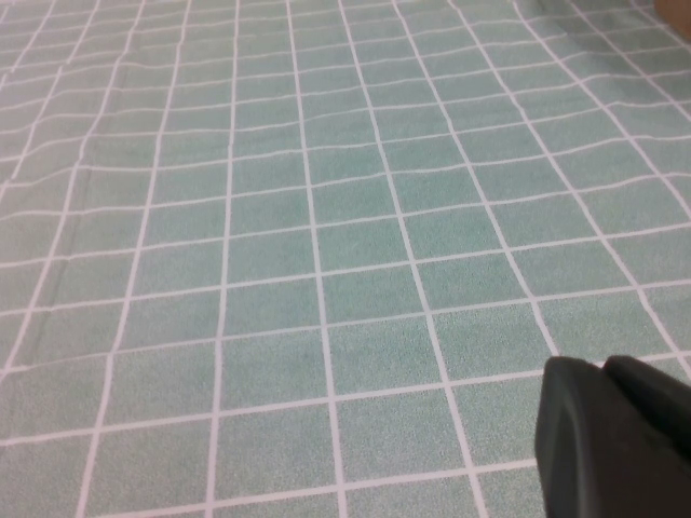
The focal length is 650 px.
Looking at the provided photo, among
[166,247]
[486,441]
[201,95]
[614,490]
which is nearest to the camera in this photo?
[614,490]

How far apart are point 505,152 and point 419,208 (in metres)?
0.071

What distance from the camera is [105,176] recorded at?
0.382 metres

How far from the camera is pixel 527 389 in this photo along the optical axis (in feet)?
0.820

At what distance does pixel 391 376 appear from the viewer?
0.260 metres

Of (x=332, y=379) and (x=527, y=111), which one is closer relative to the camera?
(x=332, y=379)

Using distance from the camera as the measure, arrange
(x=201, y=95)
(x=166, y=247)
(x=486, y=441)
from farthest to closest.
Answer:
1. (x=201, y=95)
2. (x=166, y=247)
3. (x=486, y=441)

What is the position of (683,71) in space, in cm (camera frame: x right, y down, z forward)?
(22.2, -12.7, 42.6)

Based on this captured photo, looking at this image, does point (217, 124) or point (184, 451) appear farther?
point (217, 124)

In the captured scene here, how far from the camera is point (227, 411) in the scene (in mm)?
253

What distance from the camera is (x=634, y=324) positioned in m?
0.270

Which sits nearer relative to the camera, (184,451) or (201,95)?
(184,451)

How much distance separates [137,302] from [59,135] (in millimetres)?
180

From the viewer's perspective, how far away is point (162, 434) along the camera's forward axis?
24.7cm

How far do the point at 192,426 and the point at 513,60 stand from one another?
1.107ft

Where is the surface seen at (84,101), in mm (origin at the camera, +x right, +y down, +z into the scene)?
(-178, -115, 455)

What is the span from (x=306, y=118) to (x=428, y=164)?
3.71 inches

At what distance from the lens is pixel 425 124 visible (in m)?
0.399

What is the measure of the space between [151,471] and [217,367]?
0.162 feet

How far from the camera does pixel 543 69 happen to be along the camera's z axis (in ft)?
1.448

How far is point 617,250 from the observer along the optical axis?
0.996ft

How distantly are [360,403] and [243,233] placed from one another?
12.2 centimetres

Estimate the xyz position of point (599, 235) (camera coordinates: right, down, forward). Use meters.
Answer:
(0.123, -0.015, 0.312)
